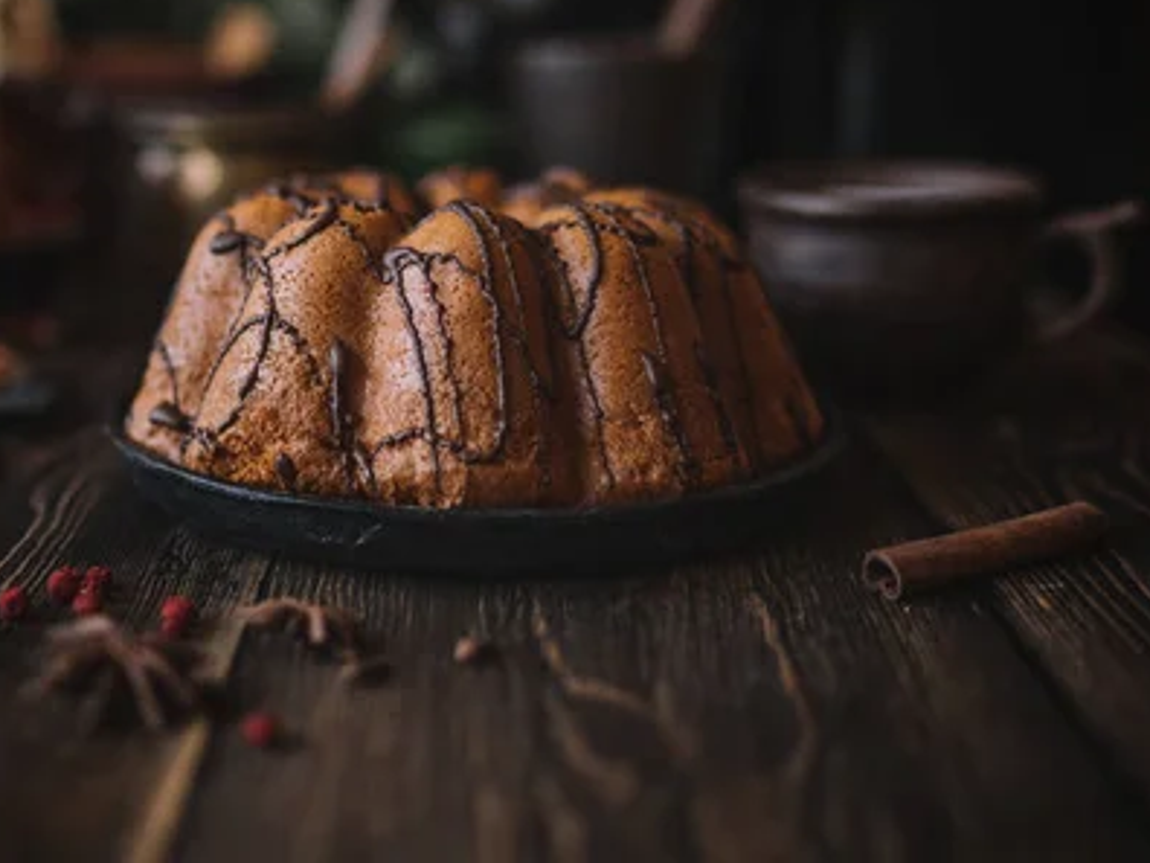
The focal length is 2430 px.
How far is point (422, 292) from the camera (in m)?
0.798
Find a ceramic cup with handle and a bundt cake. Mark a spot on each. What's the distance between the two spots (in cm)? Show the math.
Ceramic cup with handle: at (919, 265), depth ~ 94.3 cm
Bundt cake: at (469, 344), depth ~ 79.0 cm
Difference in the image plane ~ 17.6 cm
Depth difference = 94.3 - 79.0 = 15.3 cm
Total distance = sqrt(difference in the image plane**2 + depth difference**2) = sqrt(17.6**2 + 15.3**2) = 23.3 cm
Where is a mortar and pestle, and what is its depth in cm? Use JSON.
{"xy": [651, 71], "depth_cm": 109.6}
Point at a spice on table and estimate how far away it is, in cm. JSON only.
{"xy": [983, 550], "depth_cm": 78.7}
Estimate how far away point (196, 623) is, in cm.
75.1
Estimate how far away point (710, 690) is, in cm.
71.5
